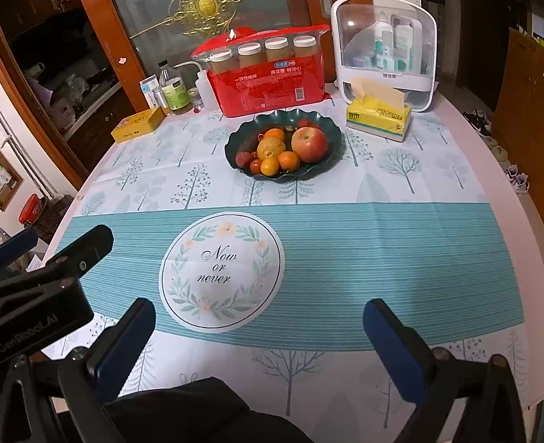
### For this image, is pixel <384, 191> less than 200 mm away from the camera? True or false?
False

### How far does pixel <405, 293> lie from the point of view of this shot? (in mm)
The depth is 288 mm.

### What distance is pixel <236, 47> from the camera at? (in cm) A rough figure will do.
That's 48 cm.

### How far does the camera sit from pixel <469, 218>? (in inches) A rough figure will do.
The camera is 13 in from pixel <469, 218>.

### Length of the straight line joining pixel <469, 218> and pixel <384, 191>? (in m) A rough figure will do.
roughly 0.17 m

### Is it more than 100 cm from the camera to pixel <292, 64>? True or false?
False

